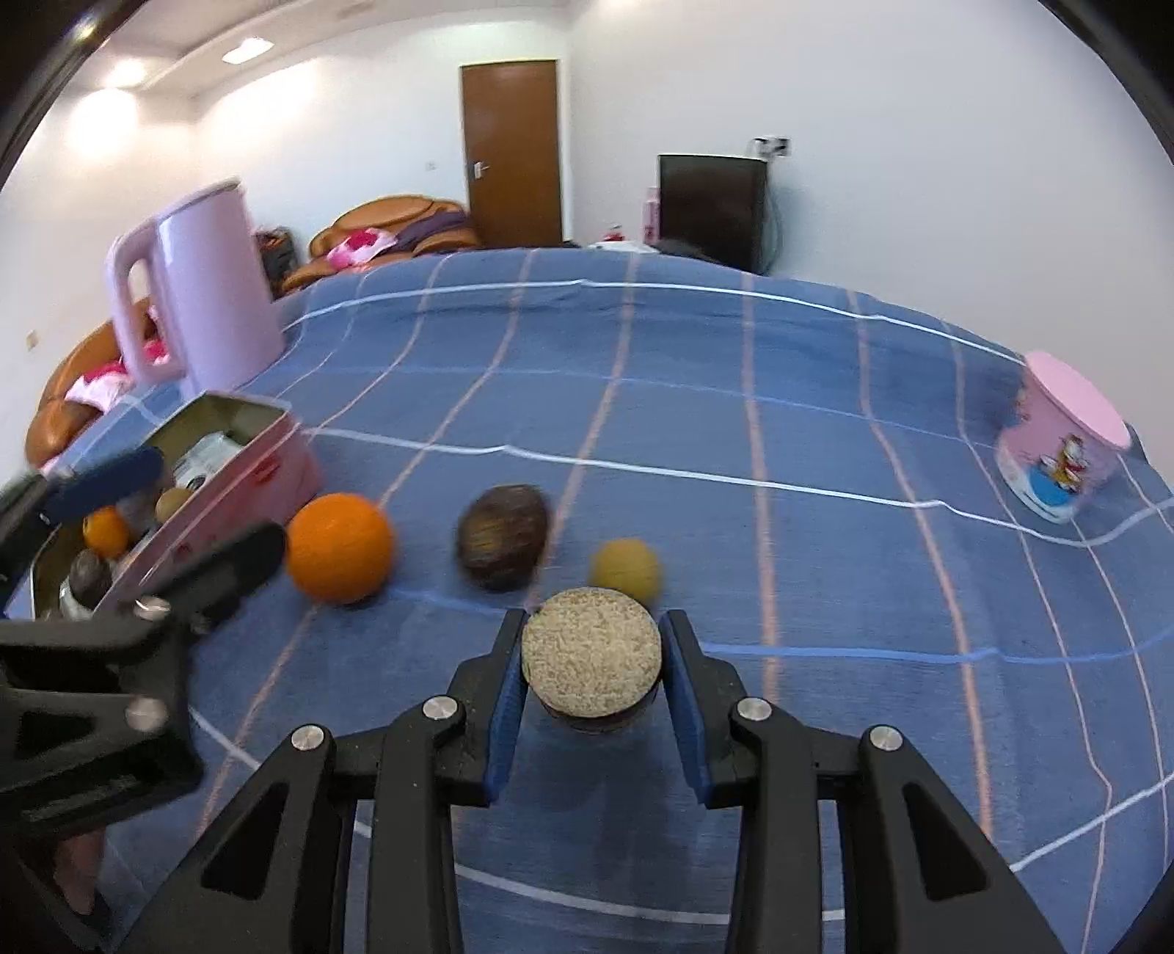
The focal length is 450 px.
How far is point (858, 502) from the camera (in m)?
0.198
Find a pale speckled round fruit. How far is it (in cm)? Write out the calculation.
Location: (591, 652)
Edge pixels: (521, 659), (661, 652)
Apparent span = √((661 − 521)² + (659 − 652)²) = 140 px
Real span ≈ 3.2 cm
Depth = focal length × real span / apparent span = 450 × 3.2 / 140 = 10.3 cm
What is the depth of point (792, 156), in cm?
106.0
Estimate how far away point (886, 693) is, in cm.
12.4
